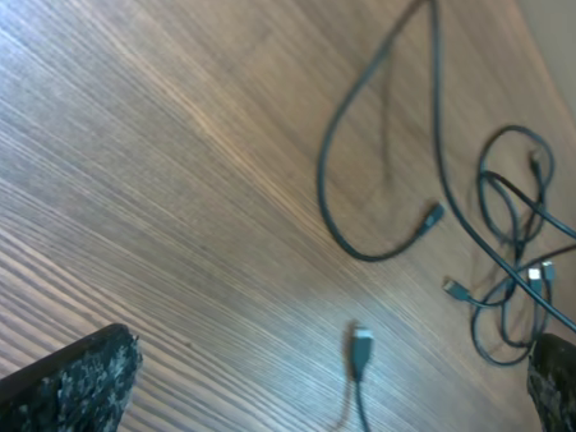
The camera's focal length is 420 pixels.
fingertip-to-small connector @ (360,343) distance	12 in
